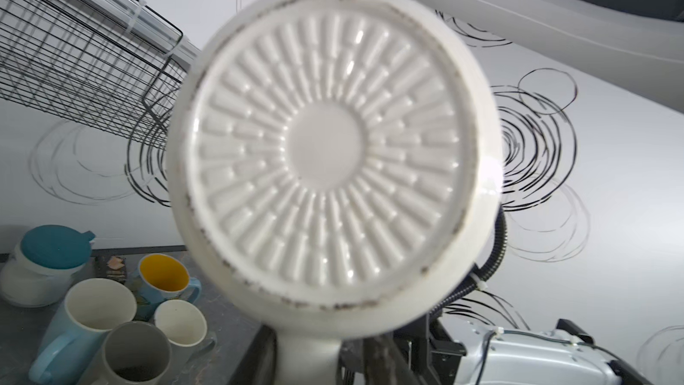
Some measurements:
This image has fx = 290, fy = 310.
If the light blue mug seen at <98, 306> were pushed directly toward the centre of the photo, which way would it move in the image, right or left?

Right.

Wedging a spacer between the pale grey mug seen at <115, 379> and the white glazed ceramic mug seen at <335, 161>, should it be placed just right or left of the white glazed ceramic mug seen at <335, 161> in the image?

Left.

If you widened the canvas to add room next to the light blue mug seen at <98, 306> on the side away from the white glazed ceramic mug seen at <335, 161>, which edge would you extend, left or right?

Left.

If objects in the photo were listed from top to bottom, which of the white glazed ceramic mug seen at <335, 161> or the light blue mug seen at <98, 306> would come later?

The light blue mug.

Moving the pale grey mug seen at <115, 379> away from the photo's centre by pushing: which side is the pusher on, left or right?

Right.

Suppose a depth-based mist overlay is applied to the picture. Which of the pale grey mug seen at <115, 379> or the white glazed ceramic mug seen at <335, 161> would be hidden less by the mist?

The white glazed ceramic mug.

